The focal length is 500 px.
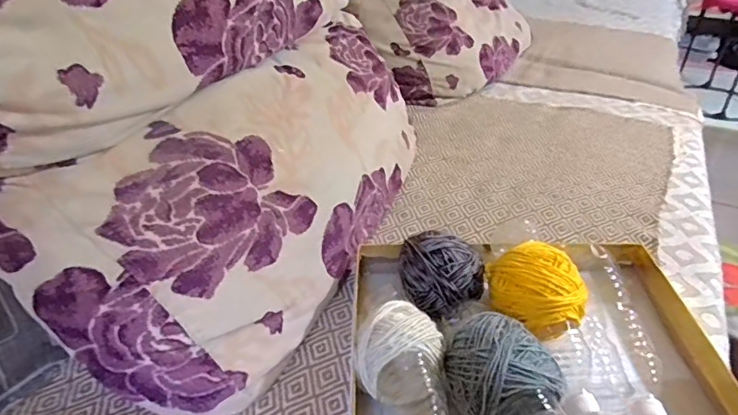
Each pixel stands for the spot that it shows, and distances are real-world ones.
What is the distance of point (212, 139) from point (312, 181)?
12.3cm

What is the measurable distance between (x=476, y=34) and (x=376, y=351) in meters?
0.847

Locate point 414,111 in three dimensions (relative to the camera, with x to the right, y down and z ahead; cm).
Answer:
(9.3, -19.7, 101.4)

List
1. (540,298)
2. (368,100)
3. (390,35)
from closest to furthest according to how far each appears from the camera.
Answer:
1. (540,298)
2. (368,100)
3. (390,35)

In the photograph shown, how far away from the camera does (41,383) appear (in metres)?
0.515

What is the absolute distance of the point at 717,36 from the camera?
6.332 ft

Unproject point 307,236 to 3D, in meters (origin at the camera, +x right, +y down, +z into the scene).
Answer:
(-0.069, 0.032, 0.562)

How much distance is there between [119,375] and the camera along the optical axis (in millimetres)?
453

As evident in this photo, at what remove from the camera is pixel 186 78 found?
482 mm

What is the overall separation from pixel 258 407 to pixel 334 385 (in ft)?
0.253

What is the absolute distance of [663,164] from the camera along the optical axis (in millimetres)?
848

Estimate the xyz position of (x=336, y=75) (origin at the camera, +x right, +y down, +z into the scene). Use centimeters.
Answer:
(-4.4, -17.8, 67.0)

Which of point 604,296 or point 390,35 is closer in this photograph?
point 604,296

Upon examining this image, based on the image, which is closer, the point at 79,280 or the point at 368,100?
the point at 79,280

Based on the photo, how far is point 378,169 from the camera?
687 mm

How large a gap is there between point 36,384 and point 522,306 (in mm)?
497

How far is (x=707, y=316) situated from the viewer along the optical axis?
0.601 m

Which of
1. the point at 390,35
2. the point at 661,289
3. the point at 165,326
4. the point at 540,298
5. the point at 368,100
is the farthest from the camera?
the point at 390,35

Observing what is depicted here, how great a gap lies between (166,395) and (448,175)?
1.725 ft

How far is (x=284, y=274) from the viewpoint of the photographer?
0.541 m

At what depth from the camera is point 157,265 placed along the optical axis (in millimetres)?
455

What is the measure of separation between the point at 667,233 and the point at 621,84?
1.825 feet

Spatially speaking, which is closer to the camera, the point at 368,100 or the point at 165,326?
the point at 165,326
